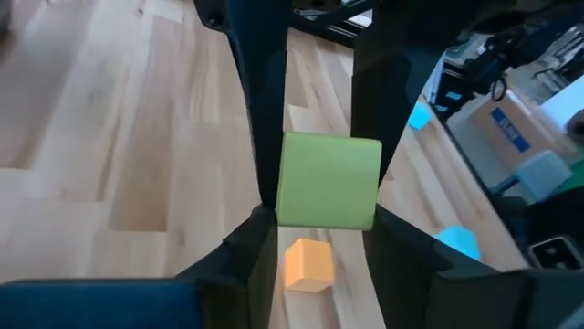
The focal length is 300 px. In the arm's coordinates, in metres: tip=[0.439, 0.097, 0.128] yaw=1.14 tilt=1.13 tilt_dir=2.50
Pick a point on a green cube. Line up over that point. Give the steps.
Green cube: at (329, 179)
Going straight down, the gripper lands at: (321, 218)
Error right in the image ≈ -0.008 m, ignoring height (the point only appears right of the landing spot because of the viewpoint)
Error up in the image ≈ 0.001 m
Image right, in the arm's axes = (cos(yaw), sin(yaw)) = (cos(1.14), sin(1.14)) = (0.418, 0.909)
Image up, in the arm's axes = (-sin(yaw), cos(yaw)) = (-0.909, 0.418)
Move = error right × image right + error up × image up = -0.008 × (0.418, 0.909) + 0.001 × (-0.909, 0.418) = (-0.004, -0.007) m
New position = tip + move = (0.439, 0.097) + (-0.004, -0.007) = (0.435, 0.090) m
Distance to move = √((-0.004)² + (-0.007)²) = 0.008 m
Lined up already (within 0.02 m)? 0.008 < 0.02, so yes
